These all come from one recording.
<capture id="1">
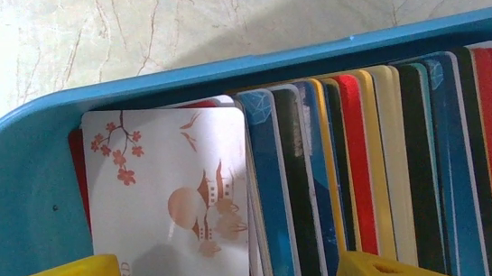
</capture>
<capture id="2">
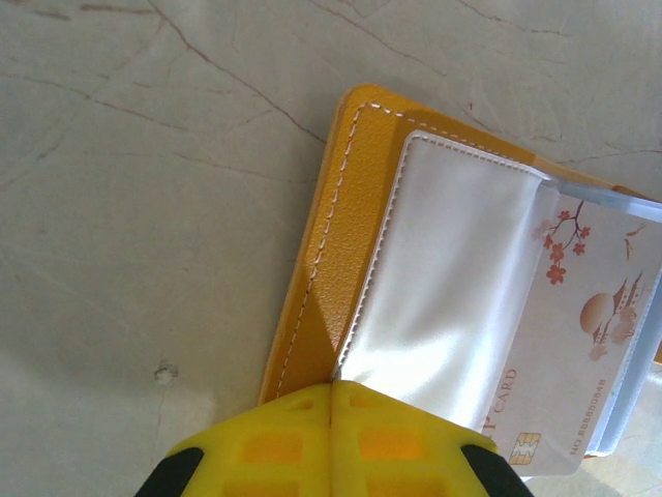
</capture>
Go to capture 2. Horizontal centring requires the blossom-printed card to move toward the left.
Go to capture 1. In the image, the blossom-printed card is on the left.
